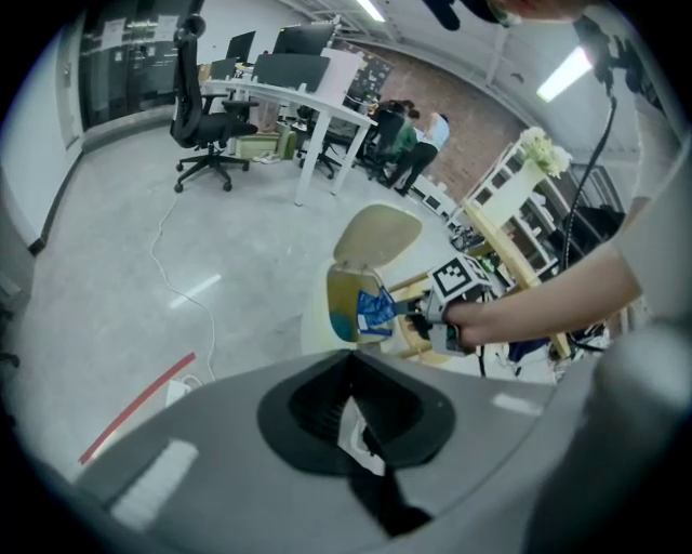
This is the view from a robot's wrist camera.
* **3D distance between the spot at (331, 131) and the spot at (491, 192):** 8.7 feet
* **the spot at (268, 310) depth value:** 2.3 feet
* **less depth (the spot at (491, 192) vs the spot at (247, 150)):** The spot at (247, 150)
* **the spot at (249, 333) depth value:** 2.0 feet
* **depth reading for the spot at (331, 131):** 5.1 feet
